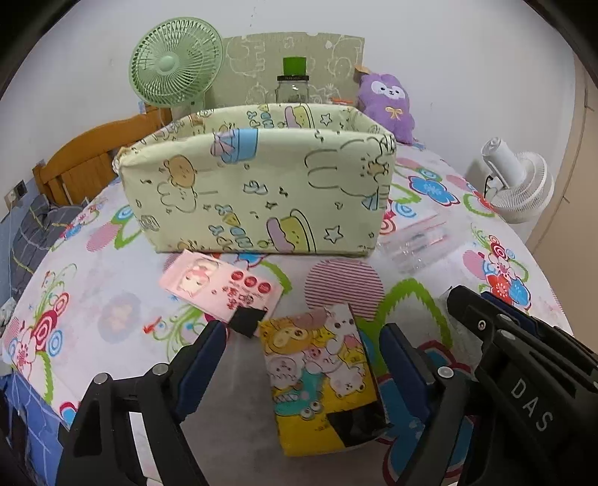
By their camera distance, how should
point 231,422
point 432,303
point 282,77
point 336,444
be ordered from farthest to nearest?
1. point 282,77
2. point 432,303
3. point 231,422
4. point 336,444

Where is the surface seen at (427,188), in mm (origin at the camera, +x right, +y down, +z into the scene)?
(180, -104, 281)

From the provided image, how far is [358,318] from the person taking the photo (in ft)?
0.468

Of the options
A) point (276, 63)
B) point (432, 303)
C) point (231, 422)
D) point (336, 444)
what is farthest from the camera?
point (276, 63)

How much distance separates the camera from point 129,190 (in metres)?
0.126

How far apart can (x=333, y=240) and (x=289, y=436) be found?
12.9 cm

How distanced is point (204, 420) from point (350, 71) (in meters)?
0.719

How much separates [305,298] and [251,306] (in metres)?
0.037

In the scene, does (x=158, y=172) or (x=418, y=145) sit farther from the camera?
(x=418, y=145)

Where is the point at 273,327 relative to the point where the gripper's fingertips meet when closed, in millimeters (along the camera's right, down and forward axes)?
(-14, -1, -17)

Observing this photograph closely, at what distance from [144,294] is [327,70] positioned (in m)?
0.644

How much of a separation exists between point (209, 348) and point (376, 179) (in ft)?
0.424

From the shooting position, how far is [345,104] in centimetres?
44.1

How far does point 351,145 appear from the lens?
11.4 centimetres

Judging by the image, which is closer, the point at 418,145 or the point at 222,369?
the point at 222,369

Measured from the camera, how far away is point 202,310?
139 mm

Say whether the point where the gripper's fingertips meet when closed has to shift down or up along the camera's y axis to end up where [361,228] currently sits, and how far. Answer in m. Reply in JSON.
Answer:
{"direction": "up", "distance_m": 0.058}

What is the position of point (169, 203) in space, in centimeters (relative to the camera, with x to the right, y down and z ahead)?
(-9.3, -4.0, 13.9)

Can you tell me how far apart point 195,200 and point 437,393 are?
16.8cm

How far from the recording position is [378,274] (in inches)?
6.62

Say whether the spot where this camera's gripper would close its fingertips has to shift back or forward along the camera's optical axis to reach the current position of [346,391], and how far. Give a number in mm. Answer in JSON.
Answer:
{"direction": "back", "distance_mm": 40}

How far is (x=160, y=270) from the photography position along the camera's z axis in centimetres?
17.0

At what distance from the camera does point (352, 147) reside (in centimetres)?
11.5

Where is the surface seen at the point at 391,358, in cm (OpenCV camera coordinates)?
(4.1, 4.5, 9.3)

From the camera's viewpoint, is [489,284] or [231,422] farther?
[489,284]

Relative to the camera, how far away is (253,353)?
0.411ft

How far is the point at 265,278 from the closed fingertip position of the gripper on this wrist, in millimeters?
48
